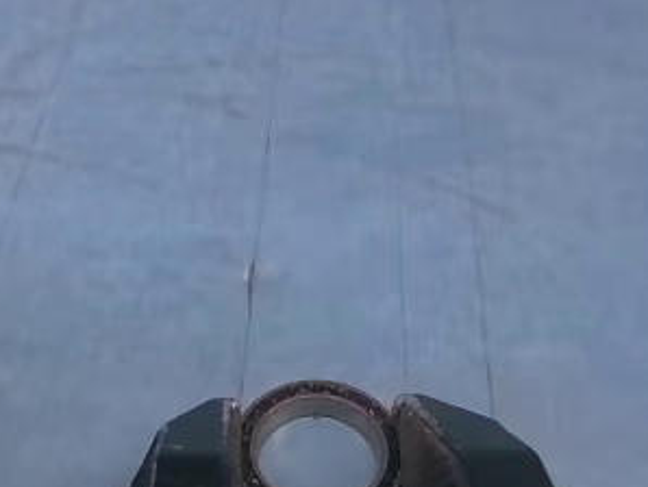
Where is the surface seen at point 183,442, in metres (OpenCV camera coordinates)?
(-0.013, 0.019, 0.079)

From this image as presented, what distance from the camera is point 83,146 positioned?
0.14 metres

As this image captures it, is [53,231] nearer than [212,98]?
Yes

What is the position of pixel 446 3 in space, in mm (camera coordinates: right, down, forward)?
(24, -47, 179)

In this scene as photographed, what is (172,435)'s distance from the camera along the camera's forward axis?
0.266ft

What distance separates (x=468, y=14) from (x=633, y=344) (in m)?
0.08

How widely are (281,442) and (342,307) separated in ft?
0.09

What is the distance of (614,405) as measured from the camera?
118mm

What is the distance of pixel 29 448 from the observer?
0.10m

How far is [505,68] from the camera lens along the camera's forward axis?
6.56 inches

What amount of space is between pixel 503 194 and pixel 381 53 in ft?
0.13

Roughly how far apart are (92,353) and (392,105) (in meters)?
0.07

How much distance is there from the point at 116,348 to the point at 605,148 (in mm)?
89

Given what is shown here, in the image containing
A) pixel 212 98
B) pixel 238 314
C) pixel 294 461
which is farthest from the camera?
pixel 212 98

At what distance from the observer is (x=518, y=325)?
12.6 centimetres

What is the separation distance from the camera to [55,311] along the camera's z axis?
0.12 metres

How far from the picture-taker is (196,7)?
0.559 feet

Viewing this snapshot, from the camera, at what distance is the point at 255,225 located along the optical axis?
5.26 inches

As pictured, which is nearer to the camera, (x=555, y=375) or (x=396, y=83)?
(x=555, y=375)

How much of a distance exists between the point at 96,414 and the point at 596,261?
3.05 inches

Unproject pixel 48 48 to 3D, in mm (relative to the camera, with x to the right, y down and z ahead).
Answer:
(-51, -36, 158)

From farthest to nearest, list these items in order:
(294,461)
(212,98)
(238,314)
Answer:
(212,98), (238,314), (294,461)

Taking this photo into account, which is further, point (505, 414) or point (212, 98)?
point (212, 98)
